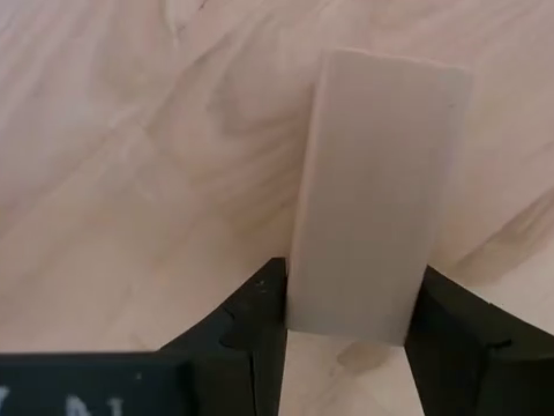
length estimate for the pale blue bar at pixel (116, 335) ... not in the image
